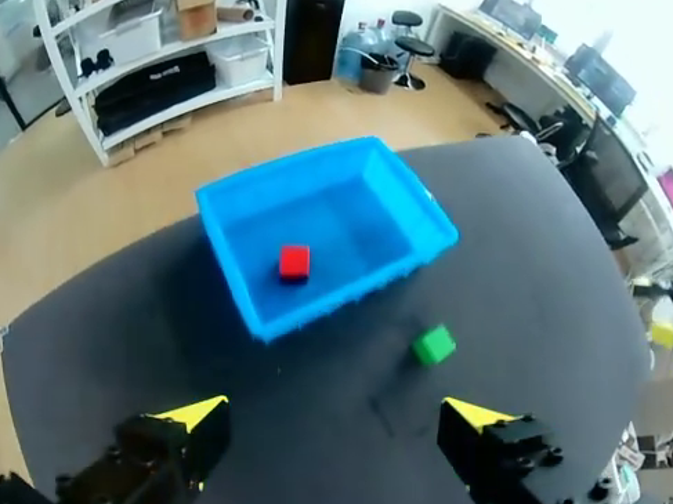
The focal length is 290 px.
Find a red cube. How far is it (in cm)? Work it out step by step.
Position in the image: (295, 264)
Endpoints: (295, 246), (295, 282)
Size in pixels = 282 - 246 = 36 px
Real size: about 3.6 cm
Depth = focal length * real size / size in pixels = 290 * 3.6 / 36 = 29.0 cm
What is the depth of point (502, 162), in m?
0.461
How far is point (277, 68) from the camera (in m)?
1.256
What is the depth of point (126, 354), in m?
0.261
